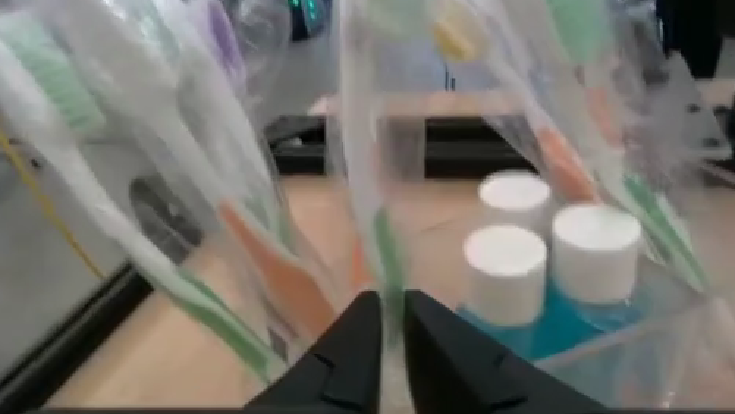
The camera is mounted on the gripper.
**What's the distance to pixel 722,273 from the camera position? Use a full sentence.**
Pixel 722,273 is at a depth of 0.234 meters.

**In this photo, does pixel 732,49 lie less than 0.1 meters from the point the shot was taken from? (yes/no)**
No

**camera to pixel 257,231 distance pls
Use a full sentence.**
Pixel 257,231 appears at a camera distance of 0.120 meters.

